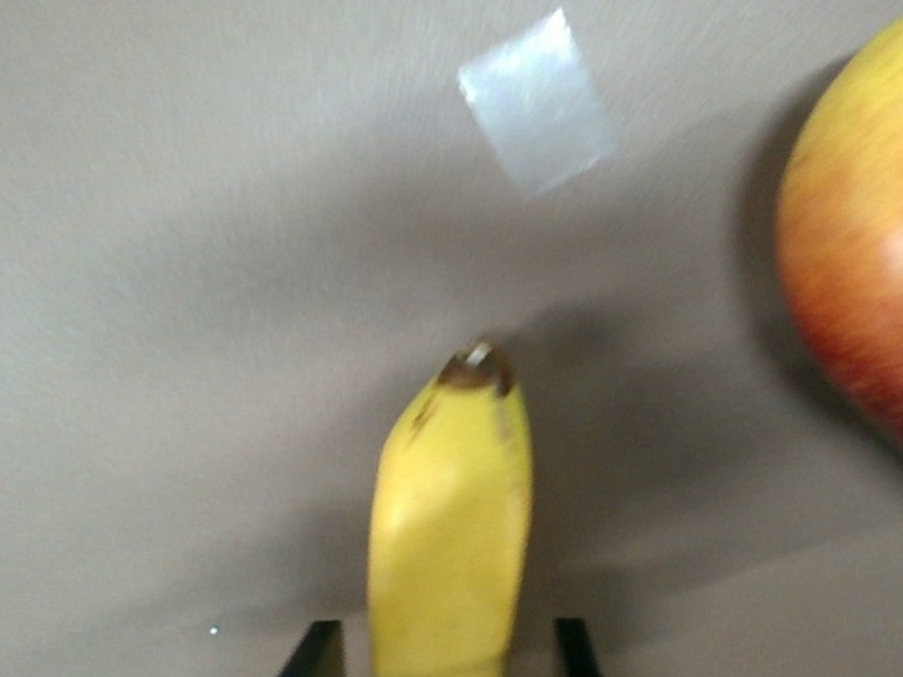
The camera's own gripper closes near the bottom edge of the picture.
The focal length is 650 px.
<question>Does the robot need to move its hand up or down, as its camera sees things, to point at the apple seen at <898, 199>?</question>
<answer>Up</answer>
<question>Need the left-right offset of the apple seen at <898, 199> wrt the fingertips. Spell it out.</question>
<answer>Right by eight centimetres</answer>
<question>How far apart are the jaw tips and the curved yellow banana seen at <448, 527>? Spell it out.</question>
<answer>Four centimetres</answer>
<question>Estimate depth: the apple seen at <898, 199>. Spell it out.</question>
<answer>Eleven centimetres</answer>
